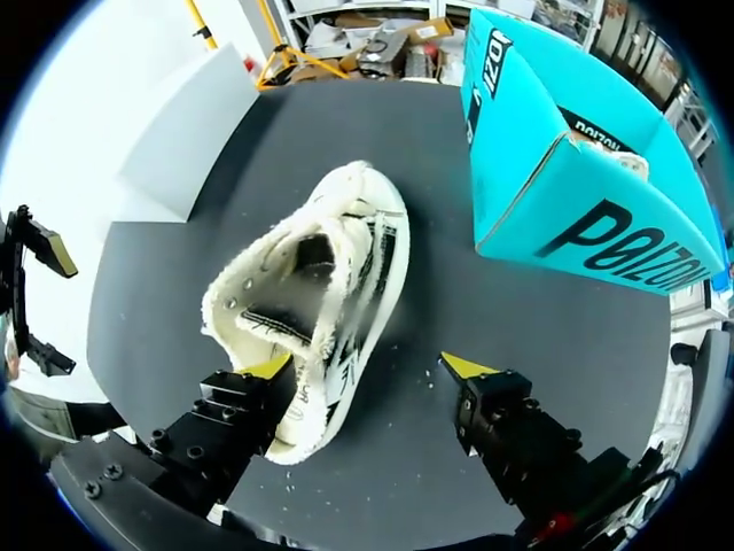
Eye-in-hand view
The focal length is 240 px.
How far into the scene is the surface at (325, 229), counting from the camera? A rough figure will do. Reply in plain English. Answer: Close to 0.14 m.
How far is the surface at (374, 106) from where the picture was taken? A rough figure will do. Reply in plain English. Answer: It's roughly 0.29 m from the lens.
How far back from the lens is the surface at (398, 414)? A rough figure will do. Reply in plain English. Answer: 0.18 m from the camera.
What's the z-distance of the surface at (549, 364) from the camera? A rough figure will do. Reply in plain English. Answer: It's about 0.17 m away.
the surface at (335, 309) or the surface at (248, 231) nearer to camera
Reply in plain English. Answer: The nearer one is the surface at (335, 309).
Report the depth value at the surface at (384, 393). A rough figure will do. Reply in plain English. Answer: Roughly 0.19 m.
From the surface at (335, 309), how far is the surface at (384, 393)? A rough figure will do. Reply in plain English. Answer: Around 0.11 m, point to point.
